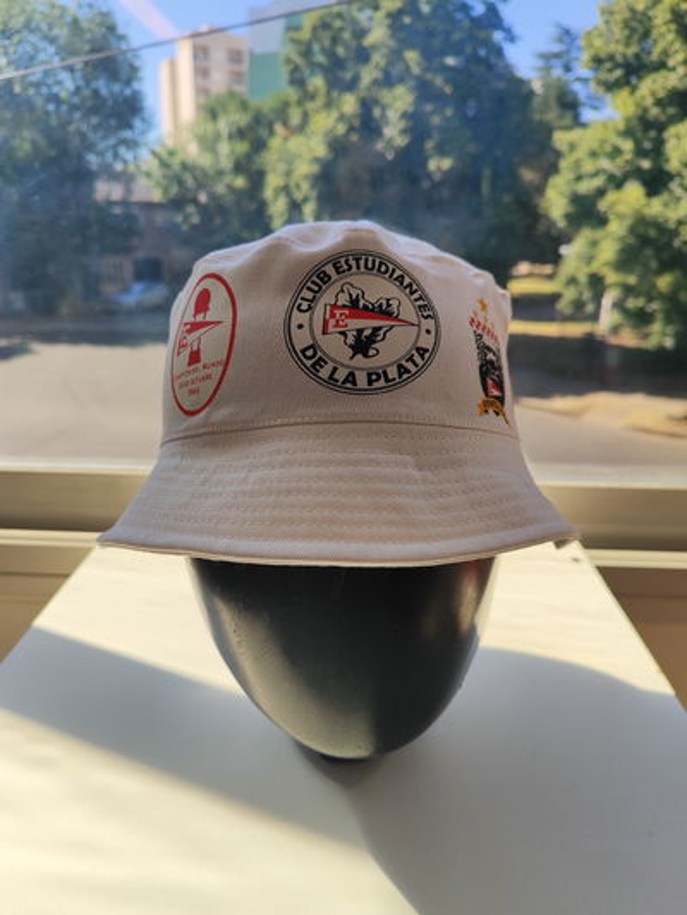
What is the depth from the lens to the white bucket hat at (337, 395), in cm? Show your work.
Edge pixels: (105, 533), (569, 533)
Real span across the line of sight ~ 24.5 cm
Apparent span = 569 - 105 = 464 px
Focal length ~ 630 px
Distance from the camera = focal length * real span / apparent span = 630 * 24.5 / 464 = 33.3 cm
